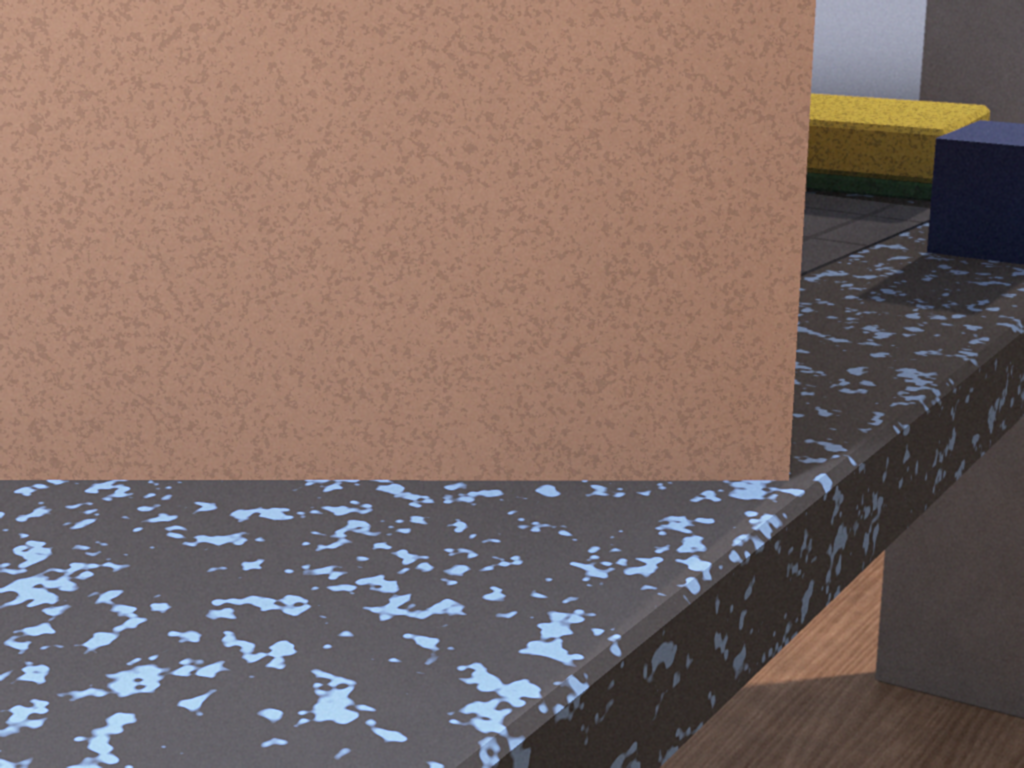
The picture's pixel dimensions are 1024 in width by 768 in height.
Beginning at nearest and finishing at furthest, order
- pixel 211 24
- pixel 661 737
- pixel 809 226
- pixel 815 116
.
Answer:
pixel 661 737, pixel 211 24, pixel 809 226, pixel 815 116

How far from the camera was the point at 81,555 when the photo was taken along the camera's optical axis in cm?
28.2

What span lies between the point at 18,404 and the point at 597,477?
10.9cm

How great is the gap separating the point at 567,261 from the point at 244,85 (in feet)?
0.214

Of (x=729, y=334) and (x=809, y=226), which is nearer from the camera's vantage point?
(x=729, y=334)

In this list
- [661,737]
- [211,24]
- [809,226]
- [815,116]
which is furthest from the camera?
[815,116]

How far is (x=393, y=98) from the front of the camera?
0.968ft

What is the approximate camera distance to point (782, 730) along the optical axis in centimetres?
209.6

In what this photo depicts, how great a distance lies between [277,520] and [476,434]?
0.041m

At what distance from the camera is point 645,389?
0.312m

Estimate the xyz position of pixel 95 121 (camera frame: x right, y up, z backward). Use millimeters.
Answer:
(-73, 46, -296)

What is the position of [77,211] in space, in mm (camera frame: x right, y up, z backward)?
(-78, 31, -301)

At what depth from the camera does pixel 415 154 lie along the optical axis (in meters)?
0.298

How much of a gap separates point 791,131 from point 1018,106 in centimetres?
174.2

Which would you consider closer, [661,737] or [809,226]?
[661,737]

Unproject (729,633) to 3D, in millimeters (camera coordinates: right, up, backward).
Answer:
(37, -43, -286)

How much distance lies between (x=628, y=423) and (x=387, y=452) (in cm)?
4.6

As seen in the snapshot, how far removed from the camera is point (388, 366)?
0.310 metres

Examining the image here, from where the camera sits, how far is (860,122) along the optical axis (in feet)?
1.902

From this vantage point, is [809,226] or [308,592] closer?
[308,592]

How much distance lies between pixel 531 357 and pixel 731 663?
0.218 feet

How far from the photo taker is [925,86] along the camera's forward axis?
198.3 centimetres

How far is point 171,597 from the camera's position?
0.873 feet
